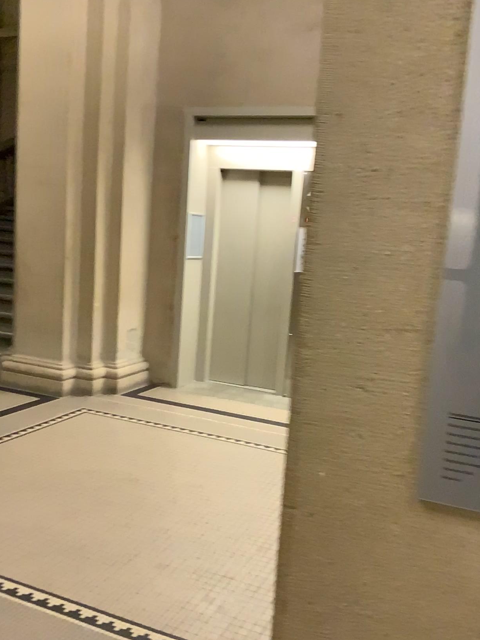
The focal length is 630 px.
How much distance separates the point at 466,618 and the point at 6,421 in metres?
4.43

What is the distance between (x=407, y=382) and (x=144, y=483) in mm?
3161

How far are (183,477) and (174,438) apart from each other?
742 millimetres

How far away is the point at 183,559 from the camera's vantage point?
116 inches

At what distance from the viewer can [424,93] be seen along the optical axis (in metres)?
0.85

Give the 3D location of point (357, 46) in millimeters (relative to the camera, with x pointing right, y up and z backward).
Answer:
(164, 382, -881)

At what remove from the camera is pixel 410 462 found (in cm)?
91

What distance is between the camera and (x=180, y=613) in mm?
2531

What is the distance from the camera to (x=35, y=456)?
412cm

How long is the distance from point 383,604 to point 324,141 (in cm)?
70

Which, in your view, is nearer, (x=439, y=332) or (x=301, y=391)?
(x=439, y=332)

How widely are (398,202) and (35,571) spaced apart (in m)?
2.53

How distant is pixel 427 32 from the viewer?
844mm

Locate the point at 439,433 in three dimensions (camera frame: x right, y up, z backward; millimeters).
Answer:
(282, -160, -883)

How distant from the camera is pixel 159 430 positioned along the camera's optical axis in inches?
191

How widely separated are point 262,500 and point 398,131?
3.08m

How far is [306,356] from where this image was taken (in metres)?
0.96

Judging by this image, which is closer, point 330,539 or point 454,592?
point 454,592

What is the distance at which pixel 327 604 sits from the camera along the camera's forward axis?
99cm

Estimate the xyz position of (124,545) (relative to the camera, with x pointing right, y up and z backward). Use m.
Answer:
(-0.56, -1.09, -3.05)
